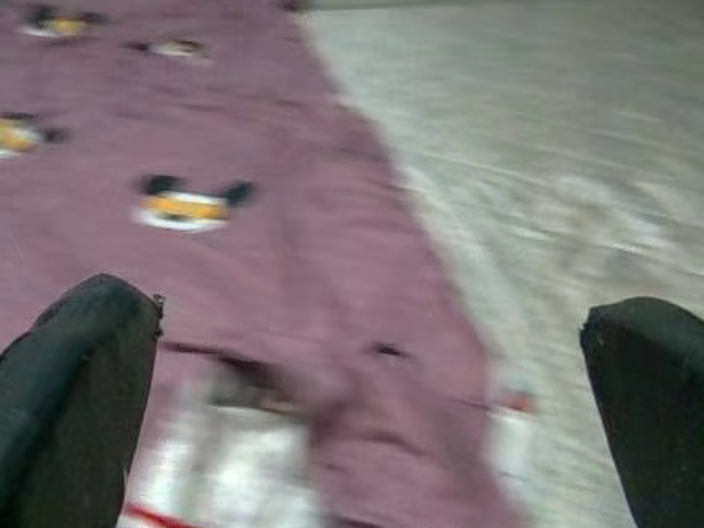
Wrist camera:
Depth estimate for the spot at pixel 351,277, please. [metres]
0.626 m from the camera.

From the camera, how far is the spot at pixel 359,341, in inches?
It's about 21.8 in away.

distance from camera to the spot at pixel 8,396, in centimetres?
I'd estimate 6.3 cm.

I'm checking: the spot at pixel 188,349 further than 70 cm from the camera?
no

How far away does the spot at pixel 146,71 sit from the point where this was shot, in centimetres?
About 102.4 cm.

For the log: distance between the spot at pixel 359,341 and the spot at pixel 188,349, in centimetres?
Roughly 18.3 cm in a straight line.

